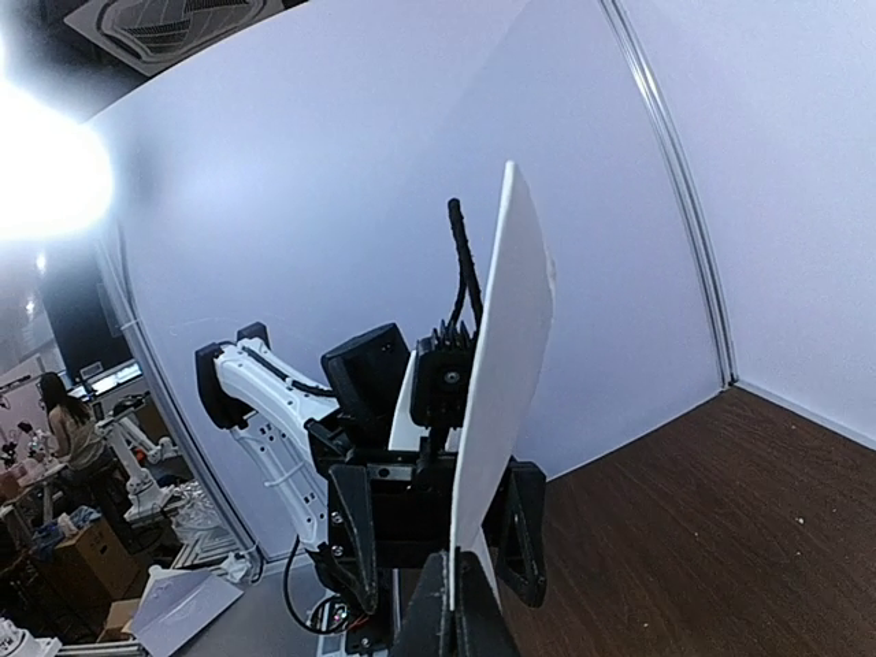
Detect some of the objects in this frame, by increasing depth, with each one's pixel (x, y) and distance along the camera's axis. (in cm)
clear plastic bag: [196, 518], 97.6 cm
brown cardboard box: [121, 613], 122.8 cm
brown cardboard box: [92, 570], 194.0 cm

